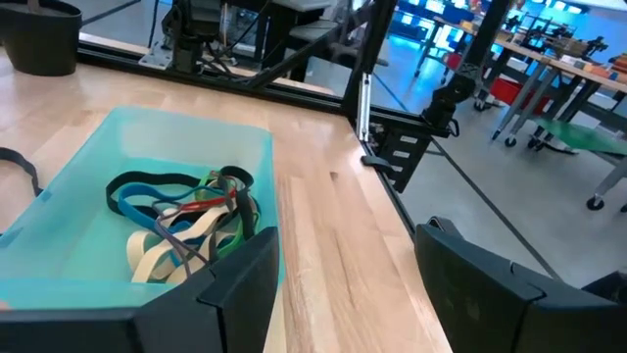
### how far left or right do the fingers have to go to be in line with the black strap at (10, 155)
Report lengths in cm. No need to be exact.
35 centimetres to the left

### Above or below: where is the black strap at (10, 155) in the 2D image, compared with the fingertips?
Above

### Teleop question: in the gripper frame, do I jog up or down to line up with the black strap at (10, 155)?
Down

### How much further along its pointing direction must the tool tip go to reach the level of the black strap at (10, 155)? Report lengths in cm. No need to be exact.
Around 24 centimetres

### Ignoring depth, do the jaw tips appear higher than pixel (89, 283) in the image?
Yes

